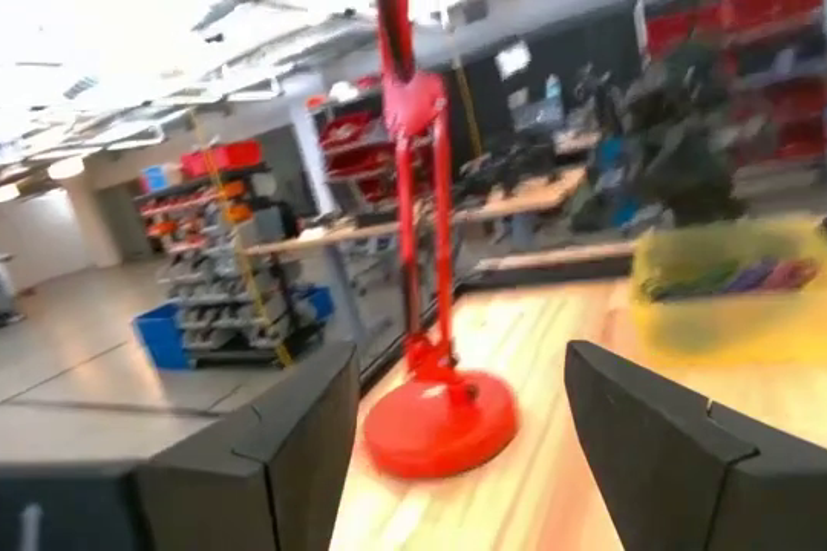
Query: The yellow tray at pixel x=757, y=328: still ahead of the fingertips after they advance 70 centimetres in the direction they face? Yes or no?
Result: no
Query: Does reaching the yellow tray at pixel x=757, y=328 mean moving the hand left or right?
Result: right
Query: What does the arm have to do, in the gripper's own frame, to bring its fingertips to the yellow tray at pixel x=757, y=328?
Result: right 28.4 centimetres, down 13.2 centimetres and forward 29.7 centimetres
